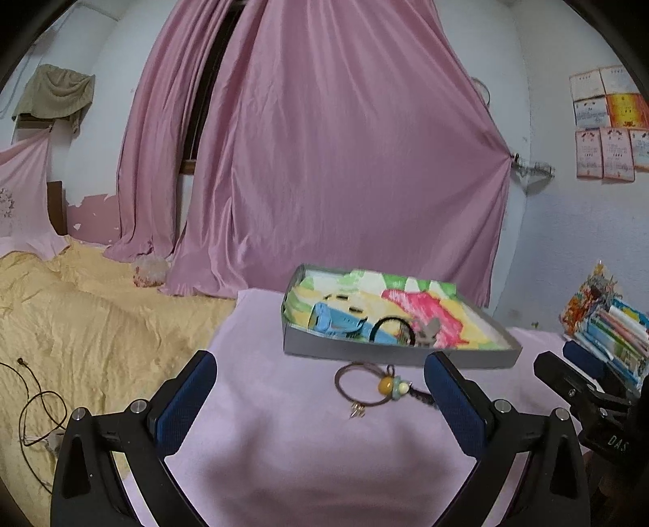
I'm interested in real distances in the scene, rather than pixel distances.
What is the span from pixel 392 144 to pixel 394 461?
3.823 feet

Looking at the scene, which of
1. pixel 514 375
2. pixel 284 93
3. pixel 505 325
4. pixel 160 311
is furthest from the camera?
pixel 505 325

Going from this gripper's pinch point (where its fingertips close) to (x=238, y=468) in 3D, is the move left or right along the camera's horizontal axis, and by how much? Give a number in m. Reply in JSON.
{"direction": "left", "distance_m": 0.055}

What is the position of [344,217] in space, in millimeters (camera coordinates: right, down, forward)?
(102, -281, 1058)

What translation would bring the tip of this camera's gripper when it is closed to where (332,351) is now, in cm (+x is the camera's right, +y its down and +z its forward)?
(1.2, 3.9, 12.8)

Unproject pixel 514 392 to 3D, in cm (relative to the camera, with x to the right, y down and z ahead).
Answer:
(25.3, 14.4, 23.0)

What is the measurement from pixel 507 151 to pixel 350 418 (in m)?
1.501

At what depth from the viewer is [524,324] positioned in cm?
105.0

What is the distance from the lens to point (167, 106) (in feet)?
2.921

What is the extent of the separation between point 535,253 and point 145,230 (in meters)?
2.334

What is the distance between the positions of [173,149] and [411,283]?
1.309 m

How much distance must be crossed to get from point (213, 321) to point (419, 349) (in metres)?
0.619

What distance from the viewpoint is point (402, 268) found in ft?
3.700

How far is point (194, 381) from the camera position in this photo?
0.081 metres

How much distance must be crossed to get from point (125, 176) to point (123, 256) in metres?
0.518

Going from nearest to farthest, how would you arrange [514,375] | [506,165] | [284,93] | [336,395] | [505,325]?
[336,395] < [514,375] < [284,93] < [506,165] < [505,325]

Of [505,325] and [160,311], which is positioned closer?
[160,311]

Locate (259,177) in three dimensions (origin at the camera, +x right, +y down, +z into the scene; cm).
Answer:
(-26.0, -44.2, 96.2)

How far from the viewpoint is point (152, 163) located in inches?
42.19

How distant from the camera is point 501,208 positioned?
105.0 cm

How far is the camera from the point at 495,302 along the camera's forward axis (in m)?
1.309

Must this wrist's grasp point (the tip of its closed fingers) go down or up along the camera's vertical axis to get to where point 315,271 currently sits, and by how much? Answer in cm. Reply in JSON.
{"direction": "up", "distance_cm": 5.7}

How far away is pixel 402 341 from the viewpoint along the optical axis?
299mm

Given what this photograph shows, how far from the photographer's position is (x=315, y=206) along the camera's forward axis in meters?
1.034

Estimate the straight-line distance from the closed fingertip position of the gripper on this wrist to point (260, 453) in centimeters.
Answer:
9.6

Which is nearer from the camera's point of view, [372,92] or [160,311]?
[160,311]

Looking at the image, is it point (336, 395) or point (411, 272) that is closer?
point (336, 395)
